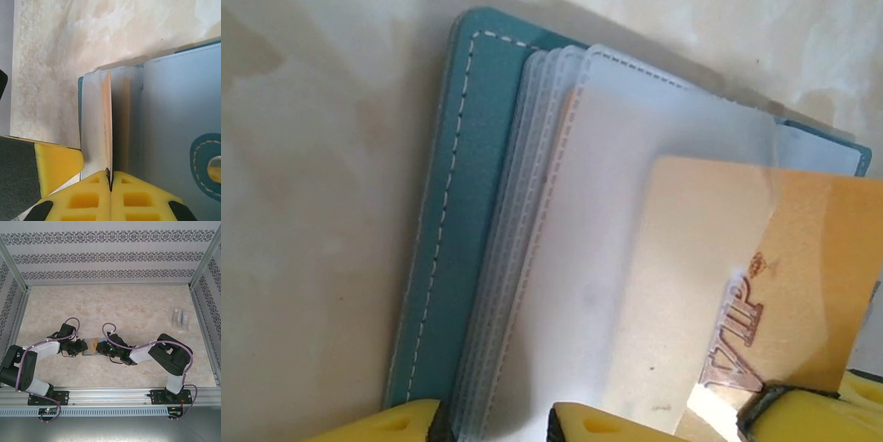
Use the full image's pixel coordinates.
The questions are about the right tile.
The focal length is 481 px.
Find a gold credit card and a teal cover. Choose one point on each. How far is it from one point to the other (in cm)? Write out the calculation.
Gold credit card: pixel (721, 281), depth ≈ 10.8 cm
Teal cover: pixel (433, 231), depth ≈ 7.9 cm
Difference in the image plane ≈ 6.2 cm
Depth difference = 10.8 - 7.9 = 2.9 cm
Total distance = √(difference in the image plane² + depth difference²) = √(6.2² + 2.9²) = 6.8 cm
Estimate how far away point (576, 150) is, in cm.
8.1
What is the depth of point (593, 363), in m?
0.098
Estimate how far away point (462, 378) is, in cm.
8.8
